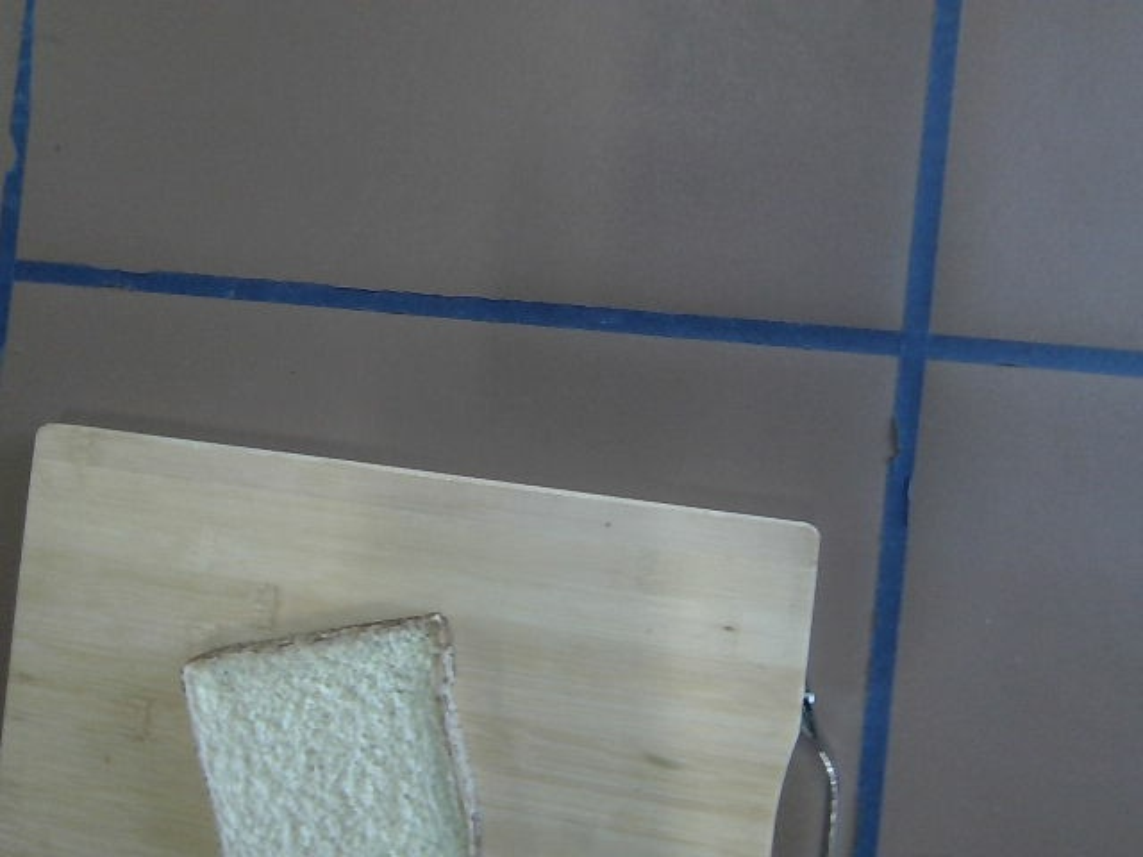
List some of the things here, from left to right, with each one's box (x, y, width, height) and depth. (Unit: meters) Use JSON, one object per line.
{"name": "wooden cutting board", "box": [0, 425, 818, 432], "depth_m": 0.325}
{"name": "white bread slice", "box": [182, 614, 298, 243], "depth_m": 0.330}

